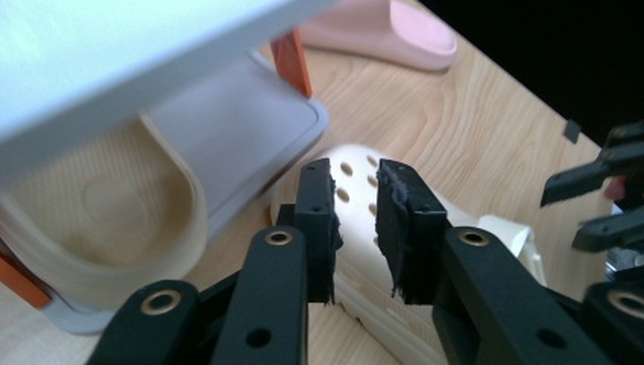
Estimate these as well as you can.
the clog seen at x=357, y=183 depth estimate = 0.206 m
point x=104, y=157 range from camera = 0.186 m
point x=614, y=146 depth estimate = 0.221 m
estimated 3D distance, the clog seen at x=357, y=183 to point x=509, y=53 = 0.617 m
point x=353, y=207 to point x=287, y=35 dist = 0.161 m
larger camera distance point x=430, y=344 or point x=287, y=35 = point x=287, y=35
